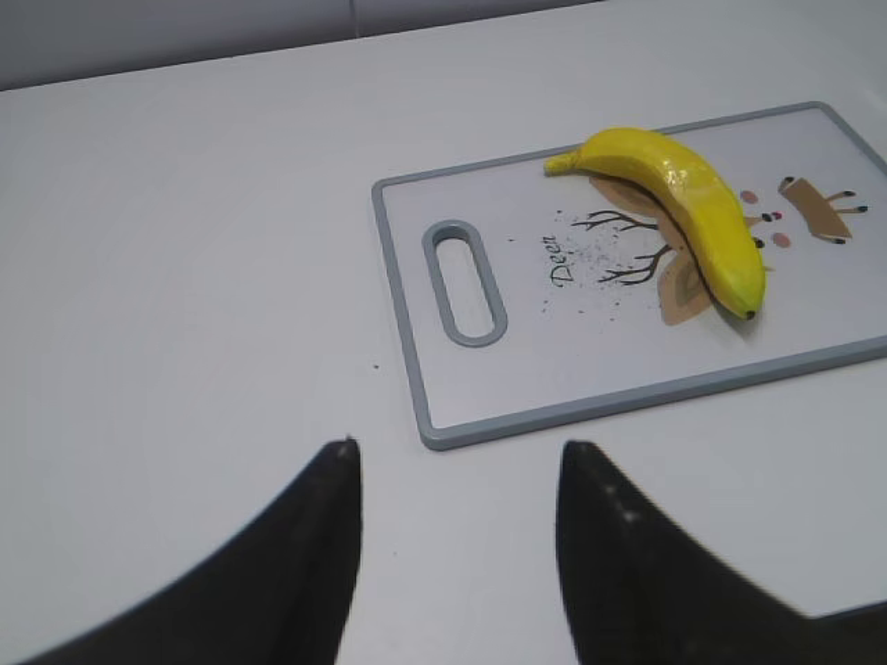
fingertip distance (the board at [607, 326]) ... 311 mm
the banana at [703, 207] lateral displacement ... 158 mm to the right
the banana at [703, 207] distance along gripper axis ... 331 mm
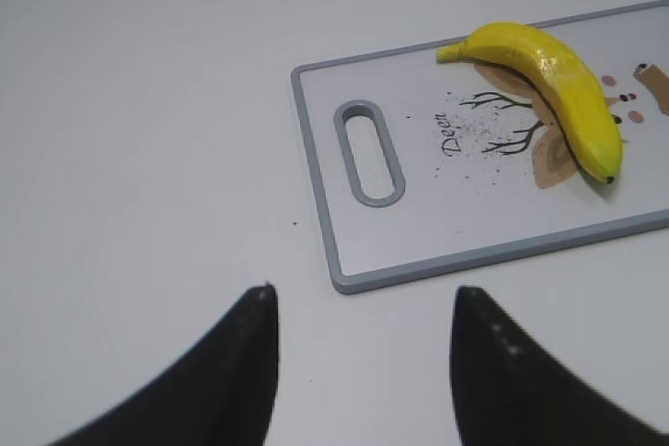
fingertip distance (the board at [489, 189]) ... 311 mm
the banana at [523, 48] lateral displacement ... 132 mm to the right
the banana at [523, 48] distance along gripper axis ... 374 mm
